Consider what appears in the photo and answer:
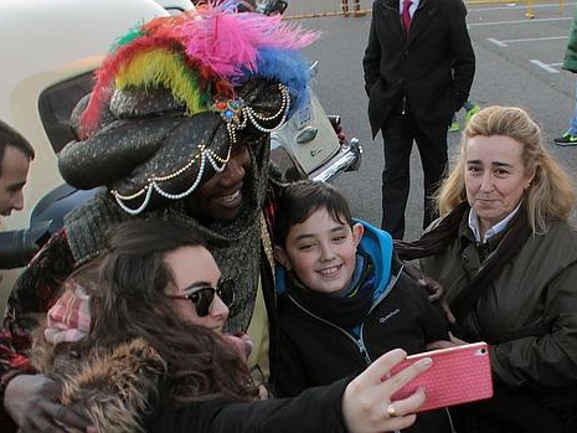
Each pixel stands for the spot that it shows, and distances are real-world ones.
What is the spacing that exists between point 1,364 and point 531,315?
1.38 meters

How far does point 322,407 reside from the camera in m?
1.18

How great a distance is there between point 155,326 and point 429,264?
1.31m

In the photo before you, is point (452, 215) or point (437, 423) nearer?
point (437, 423)

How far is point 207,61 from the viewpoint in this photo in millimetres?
1677

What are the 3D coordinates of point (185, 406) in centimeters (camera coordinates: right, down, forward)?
(-17, 31, 128)

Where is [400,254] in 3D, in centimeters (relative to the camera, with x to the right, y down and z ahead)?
(34, 12, 244)

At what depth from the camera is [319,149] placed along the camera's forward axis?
203 inches

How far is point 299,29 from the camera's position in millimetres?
1962

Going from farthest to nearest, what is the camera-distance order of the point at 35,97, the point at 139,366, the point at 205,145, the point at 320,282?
the point at 35,97 > the point at 320,282 > the point at 205,145 > the point at 139,366

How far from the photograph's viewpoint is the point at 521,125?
2298 mm

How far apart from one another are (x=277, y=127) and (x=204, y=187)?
220 millimetres

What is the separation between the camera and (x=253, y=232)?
198 centimetres

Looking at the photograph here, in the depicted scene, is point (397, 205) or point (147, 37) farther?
point (397, 205)

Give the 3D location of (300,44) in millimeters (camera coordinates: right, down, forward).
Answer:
(29, -410, 1876)

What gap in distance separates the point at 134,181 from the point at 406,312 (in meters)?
0.83

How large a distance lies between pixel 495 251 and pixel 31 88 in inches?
57.4

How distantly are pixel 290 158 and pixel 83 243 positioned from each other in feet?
8.29

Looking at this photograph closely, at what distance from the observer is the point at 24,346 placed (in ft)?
5.92

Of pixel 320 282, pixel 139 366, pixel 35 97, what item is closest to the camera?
pixel 139 366

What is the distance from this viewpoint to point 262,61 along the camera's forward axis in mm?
1777

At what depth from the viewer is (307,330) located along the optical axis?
2.08m

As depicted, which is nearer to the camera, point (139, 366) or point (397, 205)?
point (139, 366)
